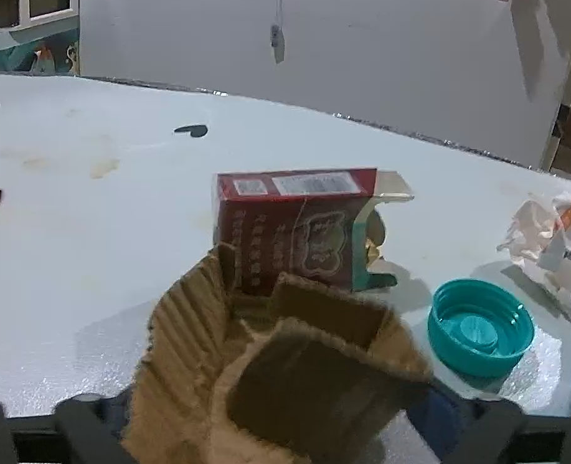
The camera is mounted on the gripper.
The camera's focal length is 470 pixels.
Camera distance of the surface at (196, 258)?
240 millimetres
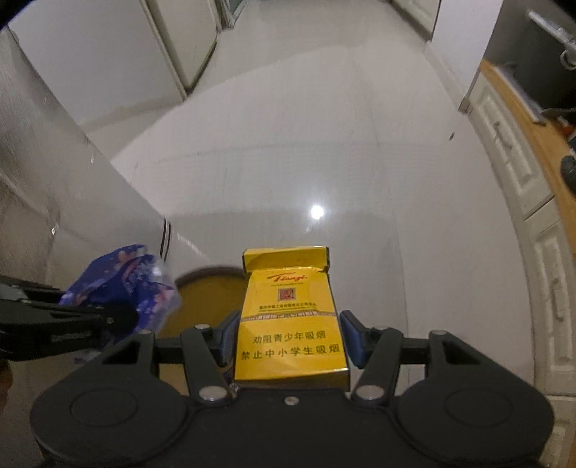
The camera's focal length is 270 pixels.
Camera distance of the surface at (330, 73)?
887 millimetres
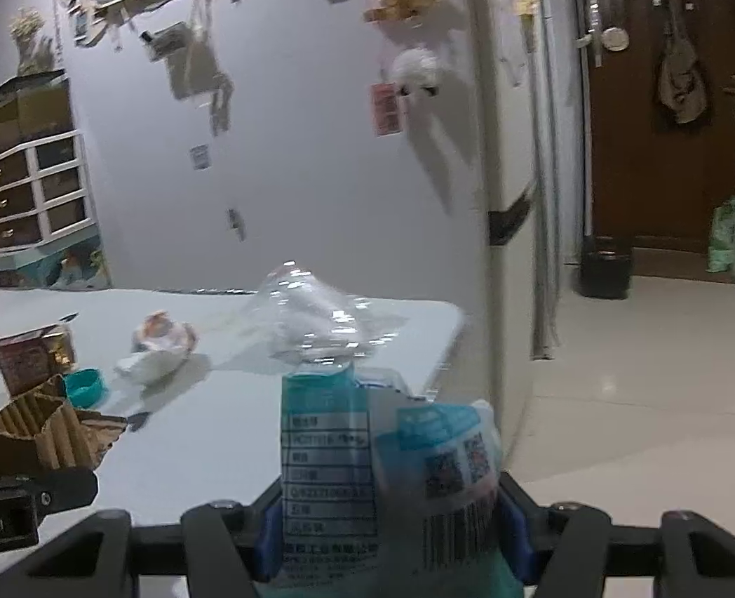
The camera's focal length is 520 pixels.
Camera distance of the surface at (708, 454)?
1236 millimetres
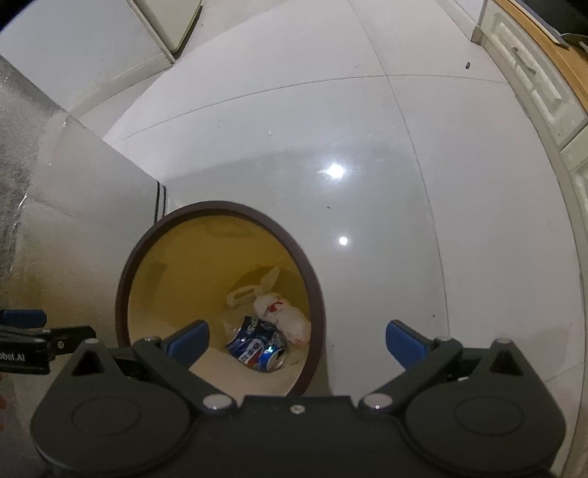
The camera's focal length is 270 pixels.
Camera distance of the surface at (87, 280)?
356 millimetres
